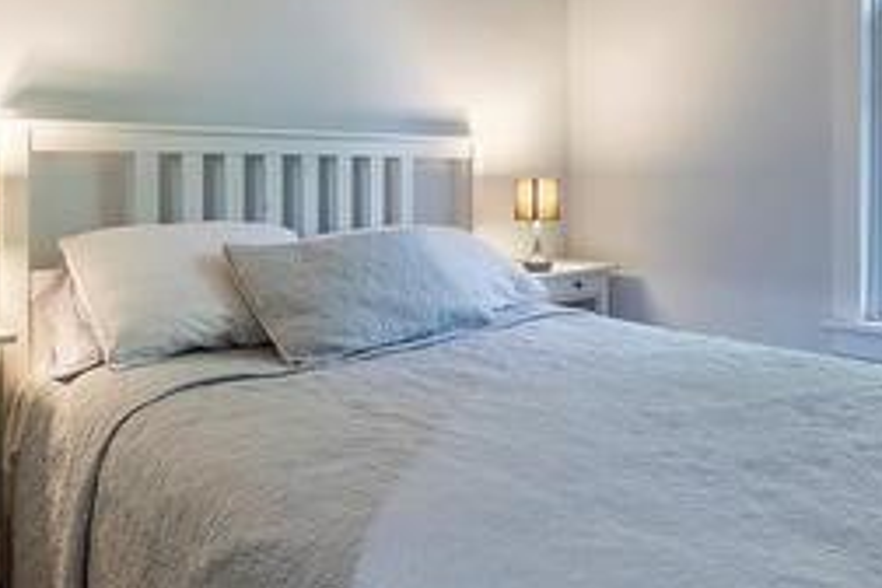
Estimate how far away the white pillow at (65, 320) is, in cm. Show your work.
Endpoints: (41, 270), (72, 379)
Actual size ≈ 27.3 cm
Size in the image = √((72 − 41)² + (379 − 270)²) = 113 px
Focal length ≈ 870 px
Distance from the camera = focal length × actual size / size in the image = 870 × 27.3 / 113 = 210.2 cm
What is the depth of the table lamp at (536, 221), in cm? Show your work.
Endpoints: (537, 176), (537, 272)
Actual size ≈ 37.4 cm
Size in the image = 272 − 176 = 96 px
Distance from the camera = focal length × actual size / size in the image = 870 × 37.4 / 96 = 338.9 cm
